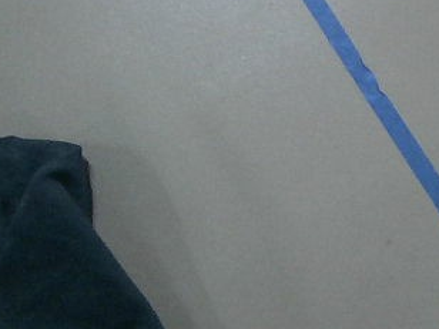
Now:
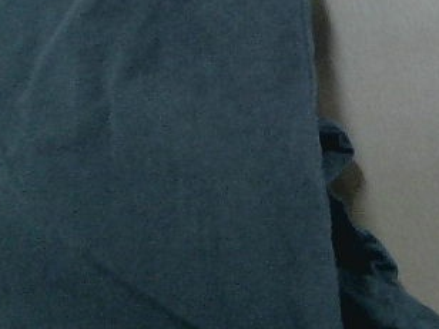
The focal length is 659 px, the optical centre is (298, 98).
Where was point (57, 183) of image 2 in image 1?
out of view
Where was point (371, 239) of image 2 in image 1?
out of view
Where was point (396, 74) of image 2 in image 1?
out of view
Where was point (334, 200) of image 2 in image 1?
out of view
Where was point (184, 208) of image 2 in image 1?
out of view
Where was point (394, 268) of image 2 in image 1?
out of view
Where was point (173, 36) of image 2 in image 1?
out of view
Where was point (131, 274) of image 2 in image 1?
out of view
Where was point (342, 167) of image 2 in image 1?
out of view
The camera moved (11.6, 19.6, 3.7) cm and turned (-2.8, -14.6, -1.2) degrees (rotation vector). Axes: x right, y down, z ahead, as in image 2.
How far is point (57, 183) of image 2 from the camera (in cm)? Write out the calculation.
Same point in image 1: out of view, so can't triangulate
Estimated depth: about 23.6 cm
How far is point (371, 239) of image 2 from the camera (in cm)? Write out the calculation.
Same point in image 1: out of view, so can't triangulate
Estimated depth: about 21.6 cm
